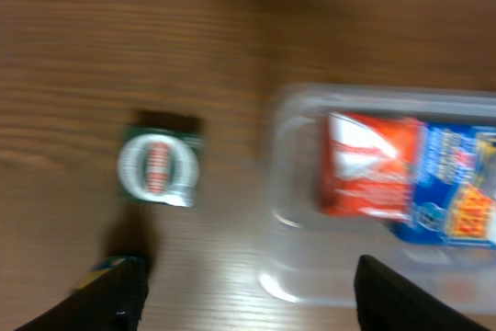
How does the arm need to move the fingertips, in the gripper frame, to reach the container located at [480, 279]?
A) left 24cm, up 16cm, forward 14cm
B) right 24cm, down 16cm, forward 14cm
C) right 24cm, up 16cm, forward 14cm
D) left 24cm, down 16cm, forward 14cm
B)

